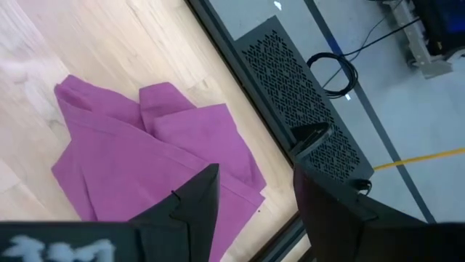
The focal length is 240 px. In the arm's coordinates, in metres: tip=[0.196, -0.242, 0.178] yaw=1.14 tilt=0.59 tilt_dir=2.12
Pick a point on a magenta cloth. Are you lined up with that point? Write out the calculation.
Magenta cloth: at (141, 146)
Going straight down, the gripper lands at: (188, 166)
Gap right in the picture ≈ -0.052 m
Gap up in the picture ≈ 0.020 m
Picture right, in the arm's axes = (cos(yaw), sin(yaw)) = (cos(1.14), sin(1.14)) = (0.418, 0.909)
Picture up, in the arm's axes = (-sin(yaw), cos(yaw)) = (-0.909, 0.418)
Move = gap right × picture right + gap up × picture up = -0.052 × (0.418, 0.909) + 0.020 × (-0.909, 0.418) = (-0.040, -0.039) m
Target = tip + move = (0.196, -0.242) + (-0.040, -0.039) = (0.156, -0.281) m
Distance to move = √((-0.040)² + (-0.039)²) = 0.056 m
Lined up (within 0.02 m)? 0.056 ≥ 0.02, so no
